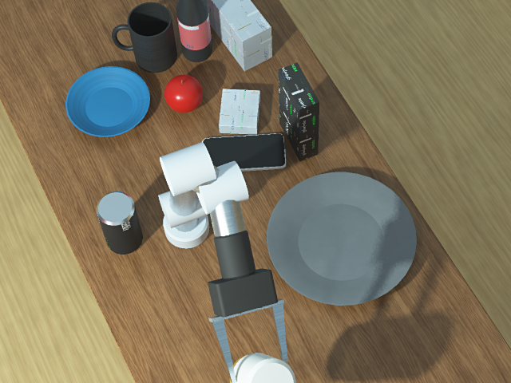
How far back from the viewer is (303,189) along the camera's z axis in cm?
202.8

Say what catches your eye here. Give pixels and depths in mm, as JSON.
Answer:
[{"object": "can", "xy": [120, 223], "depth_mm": 1894}, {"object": "box", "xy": [239, 112], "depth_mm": 2106}]

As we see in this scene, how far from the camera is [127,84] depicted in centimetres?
216.5

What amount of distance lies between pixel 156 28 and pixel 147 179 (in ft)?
1.06

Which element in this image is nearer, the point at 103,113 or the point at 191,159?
the point at 191,159

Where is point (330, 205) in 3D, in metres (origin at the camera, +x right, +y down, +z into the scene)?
(0.137, 0.025, 2.028)

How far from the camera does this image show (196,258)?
6.526ft

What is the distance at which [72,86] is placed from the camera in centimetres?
215.0

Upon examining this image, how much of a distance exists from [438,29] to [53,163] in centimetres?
139.0

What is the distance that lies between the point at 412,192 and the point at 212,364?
1.10m

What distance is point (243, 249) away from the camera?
1.66 metres

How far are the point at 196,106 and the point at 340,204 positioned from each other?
0.33 m

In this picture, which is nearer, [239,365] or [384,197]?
[239,365]

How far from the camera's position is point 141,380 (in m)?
1.88

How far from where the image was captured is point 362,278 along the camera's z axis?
1.96m

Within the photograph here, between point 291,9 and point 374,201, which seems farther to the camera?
point 291,9

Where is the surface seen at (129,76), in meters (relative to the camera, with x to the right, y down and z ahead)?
(-0.243, -0.223, 2.163)

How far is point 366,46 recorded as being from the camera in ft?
10.08
